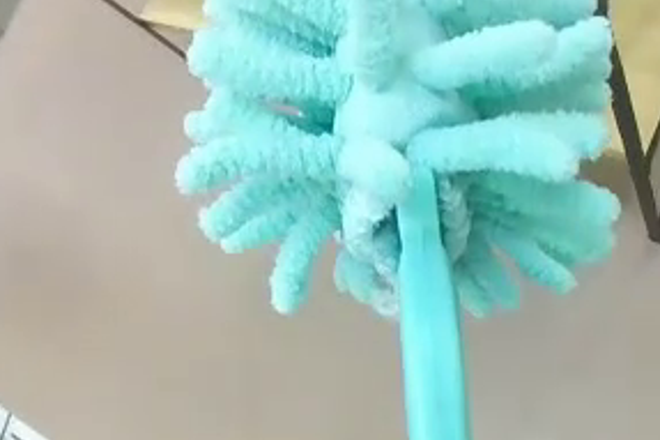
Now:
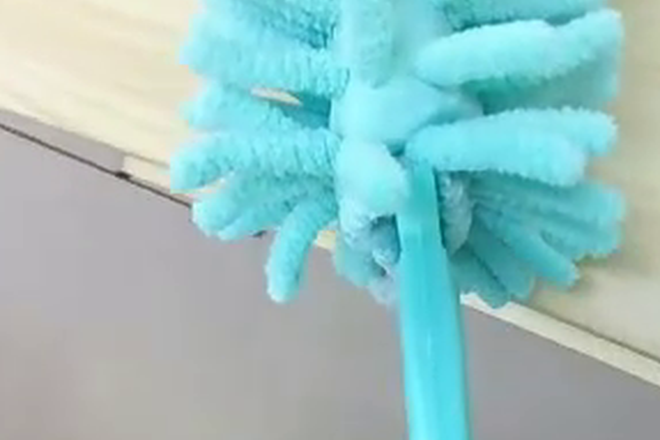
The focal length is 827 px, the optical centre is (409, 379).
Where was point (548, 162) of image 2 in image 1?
moved
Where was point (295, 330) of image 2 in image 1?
hidden
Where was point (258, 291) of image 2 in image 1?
hidden
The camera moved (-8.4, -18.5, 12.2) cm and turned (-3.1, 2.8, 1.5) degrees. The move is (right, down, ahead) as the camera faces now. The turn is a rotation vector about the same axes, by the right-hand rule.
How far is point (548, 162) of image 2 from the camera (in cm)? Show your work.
In image 1: it moved, so can't triangulate
Depth ~ 13.4 cm
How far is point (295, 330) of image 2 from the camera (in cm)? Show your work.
In image 1: hidden, so can't triangulate
Depth ~ 57.0 cm
